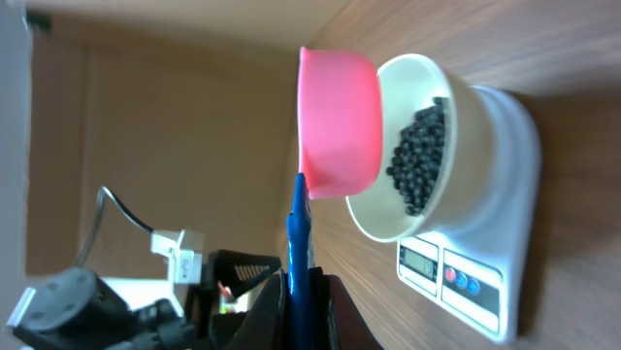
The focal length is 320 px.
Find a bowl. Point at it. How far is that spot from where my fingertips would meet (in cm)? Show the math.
Where the fingertips would meet: at (306, 290), depth ≈ 9.5 cm
Bowl: at (414, 81), depth ≈ 30.6 cm
Ahead = object depth - fingertip depth = 30.6 - 9.5 = 21.1 cm
Right of the fingertips ≈ 10.5 cm
Down from the fingertips ≈ -12.6 cm
Straight-line distance = √(ahead² + right² + down²) = √(21.1² + 10.5² + (-12.6)²) = 26.7 cm
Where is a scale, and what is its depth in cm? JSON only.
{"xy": [462, 267], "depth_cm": 28.9}
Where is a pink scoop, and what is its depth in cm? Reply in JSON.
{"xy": [340, 98], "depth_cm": 13.1}
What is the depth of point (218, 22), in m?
0.850
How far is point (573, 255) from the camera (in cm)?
22.2
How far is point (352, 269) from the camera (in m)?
0.534
